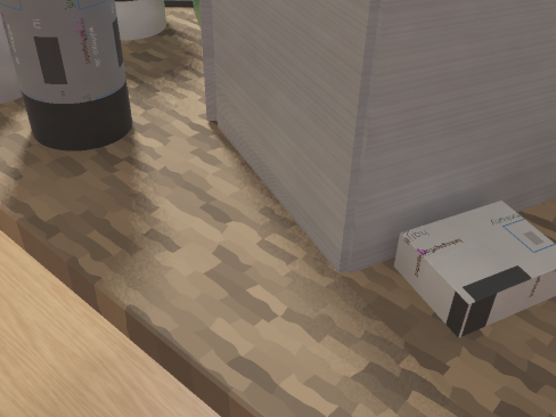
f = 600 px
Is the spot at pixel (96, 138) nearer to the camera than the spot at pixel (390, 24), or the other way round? spot at pixel (390, 24)
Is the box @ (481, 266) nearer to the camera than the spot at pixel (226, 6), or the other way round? box @ (481, 266)
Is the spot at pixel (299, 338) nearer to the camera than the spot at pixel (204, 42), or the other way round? spot at pixel (299, 338)
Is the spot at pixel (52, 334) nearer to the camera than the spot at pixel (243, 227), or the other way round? spot at pixel (243, 227)
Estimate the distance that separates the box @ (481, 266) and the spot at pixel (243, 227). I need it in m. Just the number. 0.157
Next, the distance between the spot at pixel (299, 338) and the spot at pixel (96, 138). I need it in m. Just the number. 0.241
